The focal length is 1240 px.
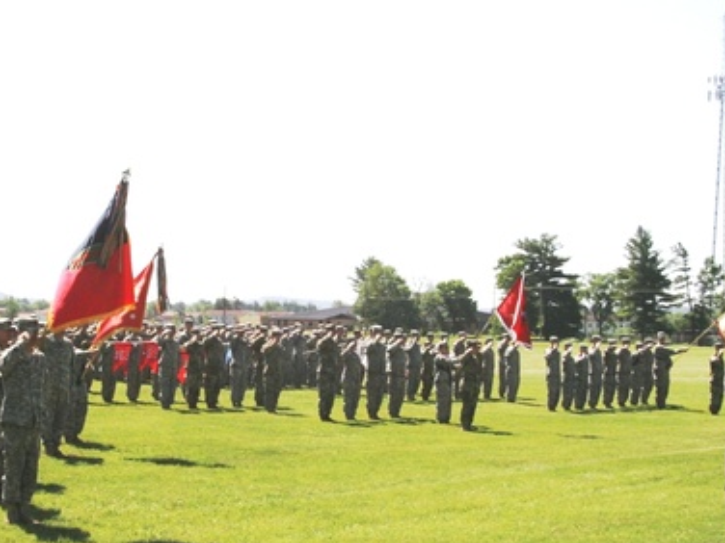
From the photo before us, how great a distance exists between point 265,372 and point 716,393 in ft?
36.1

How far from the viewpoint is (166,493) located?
14.7 m

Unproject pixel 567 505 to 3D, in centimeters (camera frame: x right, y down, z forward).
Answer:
(231, 267, 1438)

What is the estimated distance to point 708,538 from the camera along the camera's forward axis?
12096 mm

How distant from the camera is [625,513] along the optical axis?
13713 millimetres

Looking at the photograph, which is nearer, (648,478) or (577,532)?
(577,532)

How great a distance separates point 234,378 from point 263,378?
995mm

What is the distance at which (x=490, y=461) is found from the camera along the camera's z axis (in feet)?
65.2

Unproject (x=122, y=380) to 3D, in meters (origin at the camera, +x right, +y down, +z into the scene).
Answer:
(-7.24, 3.30, 36.95)

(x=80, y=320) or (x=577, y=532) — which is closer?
(x=577, y=532)

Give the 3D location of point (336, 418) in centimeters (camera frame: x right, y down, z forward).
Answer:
(-64, 345, 2900)

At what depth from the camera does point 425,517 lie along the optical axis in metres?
13.3

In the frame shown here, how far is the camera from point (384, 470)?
1798 centimetres

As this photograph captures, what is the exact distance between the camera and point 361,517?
43.6 feet

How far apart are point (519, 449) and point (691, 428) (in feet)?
24.1

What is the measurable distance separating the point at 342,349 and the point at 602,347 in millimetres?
9022

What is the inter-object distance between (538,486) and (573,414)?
16533 millimetres

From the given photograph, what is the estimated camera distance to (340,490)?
15.7 meters

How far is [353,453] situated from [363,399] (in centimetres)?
1628

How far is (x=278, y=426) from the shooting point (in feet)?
84.7
